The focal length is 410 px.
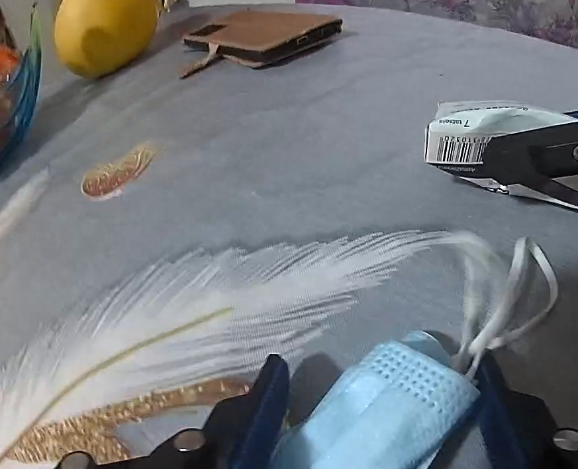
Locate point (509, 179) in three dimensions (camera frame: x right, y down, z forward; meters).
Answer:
(0.081, -0.022, 0.135)

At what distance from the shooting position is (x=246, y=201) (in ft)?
0.652

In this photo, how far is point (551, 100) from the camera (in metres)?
0.209

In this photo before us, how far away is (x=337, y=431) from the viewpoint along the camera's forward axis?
3.79 inches

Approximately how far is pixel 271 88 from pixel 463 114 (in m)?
0.166

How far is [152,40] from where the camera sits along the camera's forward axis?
480 millimetres

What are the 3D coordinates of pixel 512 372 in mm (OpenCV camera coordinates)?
(70, 45, 111)

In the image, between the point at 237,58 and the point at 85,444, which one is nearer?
the point at 85,444

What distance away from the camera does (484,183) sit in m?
0.165

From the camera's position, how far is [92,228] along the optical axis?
0.717 ft

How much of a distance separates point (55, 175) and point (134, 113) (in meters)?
0.082

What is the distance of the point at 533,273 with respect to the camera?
13.3cm

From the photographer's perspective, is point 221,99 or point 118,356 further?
point 221,99

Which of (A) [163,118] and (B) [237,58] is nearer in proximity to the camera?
(A) [163,118]

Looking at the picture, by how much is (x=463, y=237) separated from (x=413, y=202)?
0.029 metres

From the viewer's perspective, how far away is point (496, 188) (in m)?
0.165

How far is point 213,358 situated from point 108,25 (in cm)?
39.6
